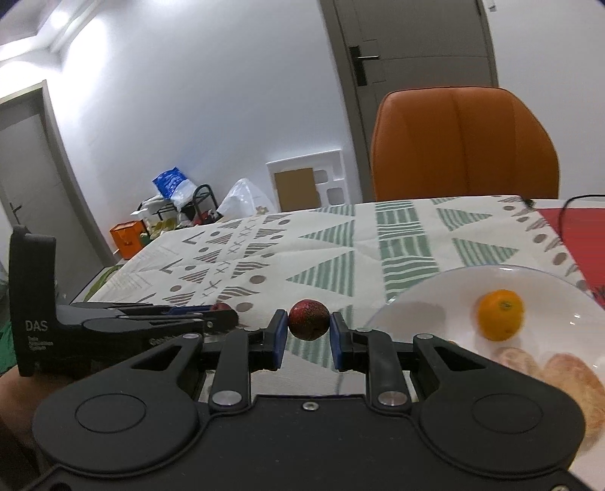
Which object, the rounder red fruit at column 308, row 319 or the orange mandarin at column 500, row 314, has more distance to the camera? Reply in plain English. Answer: Of the pair the rounder red fruit at column 308, row 319 and the orange mandarin at column 500, row 314, the one farther out is the orange mandarin.
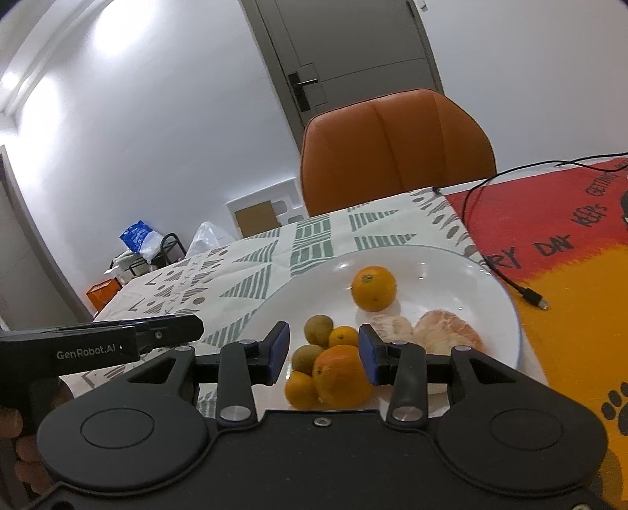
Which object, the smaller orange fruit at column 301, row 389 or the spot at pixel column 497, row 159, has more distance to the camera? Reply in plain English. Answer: Of the pair the smaller orange fruit at column 301, row 389 and the spot at pixel column 497, row 159, the one farther out is the spot at pixel column 497, row 159.
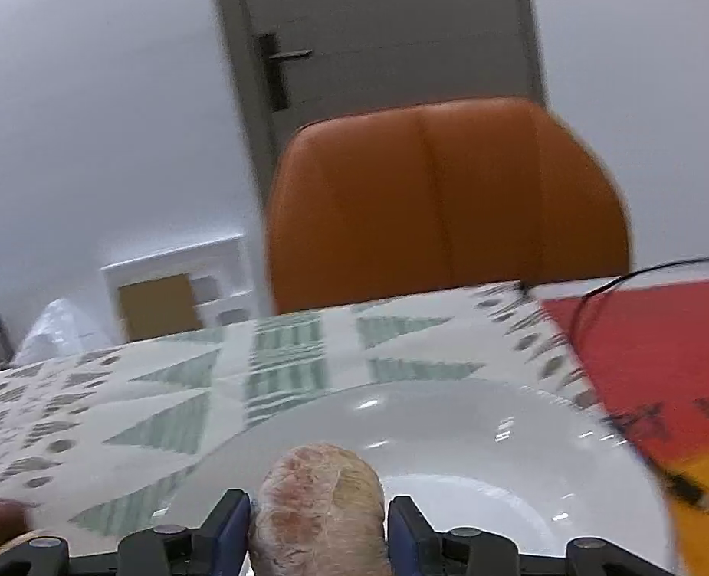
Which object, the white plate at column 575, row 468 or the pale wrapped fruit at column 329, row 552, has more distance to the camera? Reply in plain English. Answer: Of the pair the white plate at column 575, row 468 and the pale wrapped fruit at column 329, row 552, the one farther out is the white plate.
